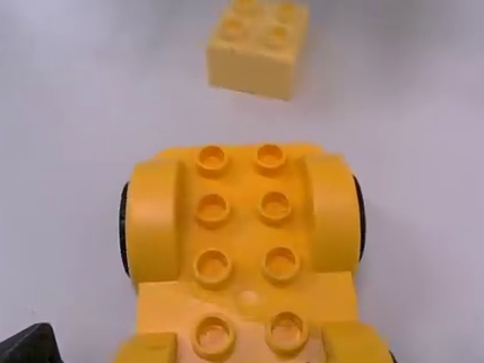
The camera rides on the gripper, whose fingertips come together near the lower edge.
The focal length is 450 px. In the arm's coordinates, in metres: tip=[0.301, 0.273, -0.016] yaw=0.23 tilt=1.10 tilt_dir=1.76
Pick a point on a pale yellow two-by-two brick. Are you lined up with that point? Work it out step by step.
Pale yellow two-by-two brick: at (257, 40)
Spot straight below the gripper: (277, 348)
Offset right in the picture ≈ -0.006 m
Offset up in the picture ≈ 0.108 m
Picture right, in the arm's axes = (cos(yaw), sin(yaw)) = (cos(0.23), sin(0.23)) = (0.974, 0.228)
Picture up, in the arm's axes = (-sin(yaw), cos(yaw)) = (-0.228, 0.974)
Move = offset right * picture right + offset up * picture up = -0.006 * (0.974, 0.228) + 0.108 * (-0.228, 0.974) = (-0.030, 0.104) m
Goal = tip + move = (0.301, 0.273) + (-0.030, 0.104) = (0.271, 0.377) m
Length of the move = sqrt((-0.030)^2 + 0.104^2) = 0.108 m
Lined up (within 0.02 m)? 0.108 >= 0.02, so no
